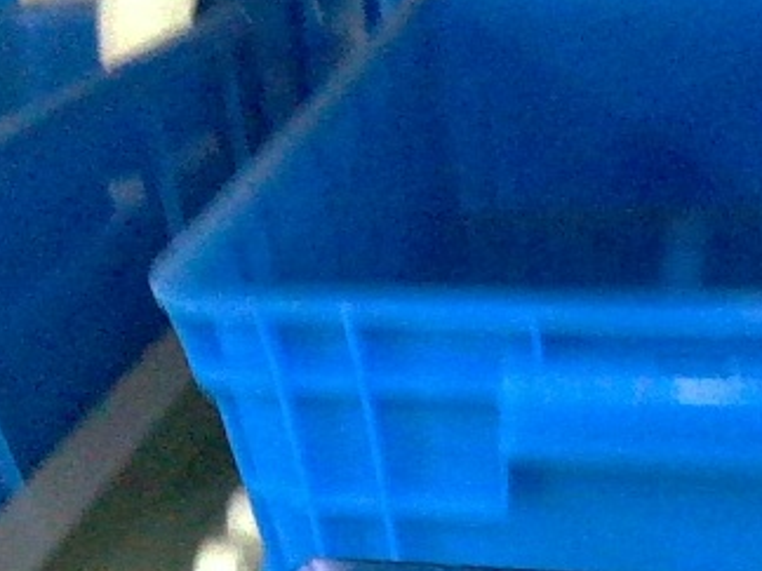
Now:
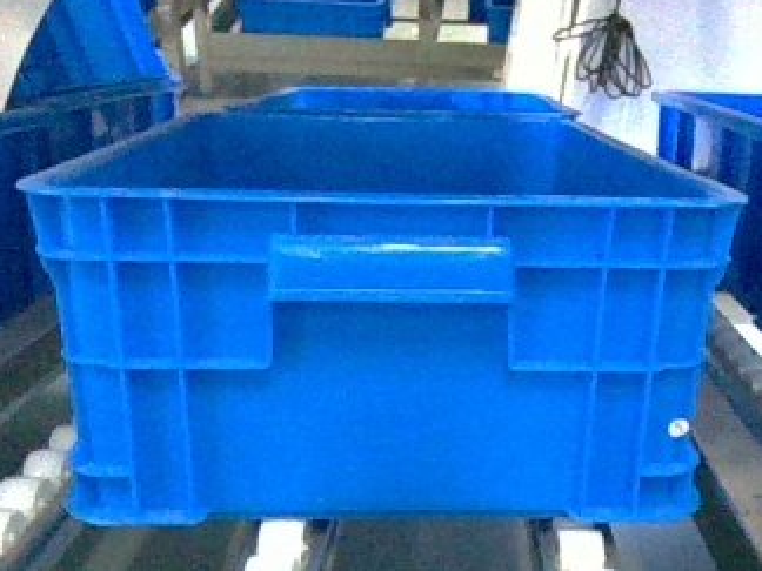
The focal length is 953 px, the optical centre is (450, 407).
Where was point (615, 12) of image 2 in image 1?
out of view
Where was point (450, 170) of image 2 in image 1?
[748, 43]
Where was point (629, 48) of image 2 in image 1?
out of view
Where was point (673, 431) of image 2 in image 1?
out of view
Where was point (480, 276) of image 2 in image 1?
out of view
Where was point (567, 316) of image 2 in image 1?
out of view
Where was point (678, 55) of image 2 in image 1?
out of view
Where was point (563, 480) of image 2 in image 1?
out of view
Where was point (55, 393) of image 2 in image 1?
hidden
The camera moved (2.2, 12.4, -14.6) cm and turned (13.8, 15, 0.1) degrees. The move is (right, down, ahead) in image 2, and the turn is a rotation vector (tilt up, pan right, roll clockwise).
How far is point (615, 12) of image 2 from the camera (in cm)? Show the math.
In image 1: out of view, so can't triangulate
Estimated depth ≈ 149.2 cm
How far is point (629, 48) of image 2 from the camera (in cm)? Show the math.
In image 1: out of view, so can't triangulate
Estimated depth ≈ 151.2 cm
